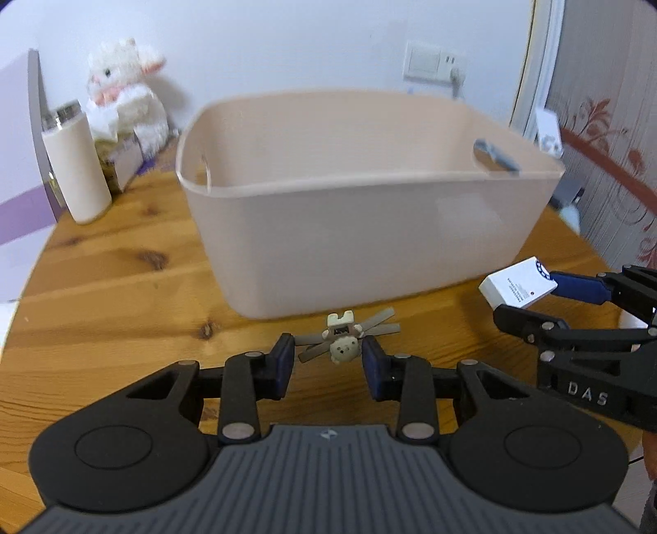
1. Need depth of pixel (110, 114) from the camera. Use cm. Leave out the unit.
32.1
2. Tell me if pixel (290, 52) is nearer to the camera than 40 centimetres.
No
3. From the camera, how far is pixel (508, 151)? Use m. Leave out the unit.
0.260
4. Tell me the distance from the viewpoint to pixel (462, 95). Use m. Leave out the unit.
0.641
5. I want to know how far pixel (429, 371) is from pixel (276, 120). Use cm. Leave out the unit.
27.9
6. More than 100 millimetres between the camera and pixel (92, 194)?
Yes
